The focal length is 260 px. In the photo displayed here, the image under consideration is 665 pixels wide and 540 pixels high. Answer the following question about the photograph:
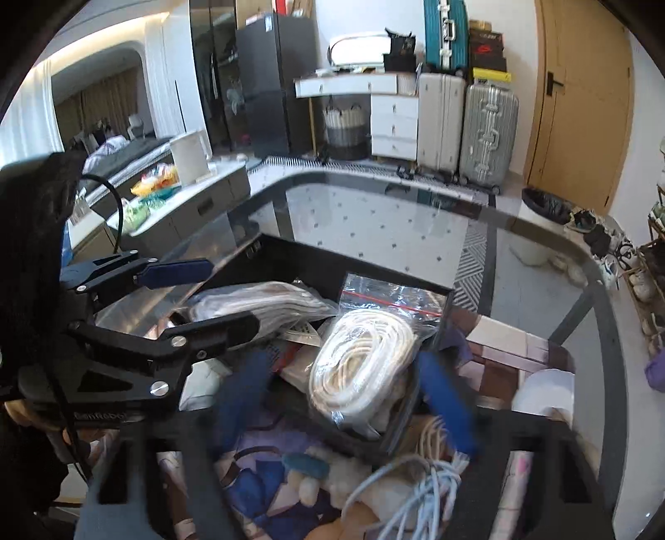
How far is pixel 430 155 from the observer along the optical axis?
154.1cm

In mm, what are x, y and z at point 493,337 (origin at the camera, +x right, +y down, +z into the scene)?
(147, 49, 220)

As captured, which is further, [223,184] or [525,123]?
[525,123]

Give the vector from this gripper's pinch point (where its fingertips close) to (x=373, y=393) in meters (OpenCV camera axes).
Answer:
(0.015, 0.024, 0.008)

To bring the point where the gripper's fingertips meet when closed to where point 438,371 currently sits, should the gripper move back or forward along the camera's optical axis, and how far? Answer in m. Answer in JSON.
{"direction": "back", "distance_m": 0.039}

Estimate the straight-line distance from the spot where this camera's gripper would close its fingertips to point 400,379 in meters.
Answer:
0.04

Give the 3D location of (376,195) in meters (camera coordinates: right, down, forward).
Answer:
(0.059, -0.176, 0.461)

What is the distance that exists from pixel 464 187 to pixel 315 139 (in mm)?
1375

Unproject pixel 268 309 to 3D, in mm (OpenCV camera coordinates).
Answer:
(-50, 14, 161)

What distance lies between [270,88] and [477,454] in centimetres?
241.7

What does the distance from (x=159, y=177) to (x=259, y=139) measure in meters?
1.47

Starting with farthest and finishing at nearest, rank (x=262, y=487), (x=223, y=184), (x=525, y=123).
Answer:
(x=525, y=123) > (x=223, y=184) > (x=262, y=487)

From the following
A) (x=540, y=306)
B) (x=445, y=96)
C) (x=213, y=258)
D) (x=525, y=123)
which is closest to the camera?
(x=540, y=306)

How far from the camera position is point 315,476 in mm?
127

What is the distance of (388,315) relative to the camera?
169 millimetres

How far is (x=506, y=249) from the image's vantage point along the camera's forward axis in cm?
34.3

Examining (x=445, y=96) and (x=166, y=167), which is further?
(x=445, y=96)

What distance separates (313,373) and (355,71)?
6.531 feet

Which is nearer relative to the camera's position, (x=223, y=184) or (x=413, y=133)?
(x=223, y=184)

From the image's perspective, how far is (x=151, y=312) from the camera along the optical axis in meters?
0.26

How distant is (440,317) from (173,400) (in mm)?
150

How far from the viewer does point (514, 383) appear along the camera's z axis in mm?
183

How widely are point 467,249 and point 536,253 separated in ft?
0.45

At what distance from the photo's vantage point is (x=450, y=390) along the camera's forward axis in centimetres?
7.9

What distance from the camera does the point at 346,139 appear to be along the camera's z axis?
1.76 m

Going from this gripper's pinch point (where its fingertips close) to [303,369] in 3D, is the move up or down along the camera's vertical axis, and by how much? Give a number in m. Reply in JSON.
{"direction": "down", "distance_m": 0.025}

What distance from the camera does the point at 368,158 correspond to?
1.91m
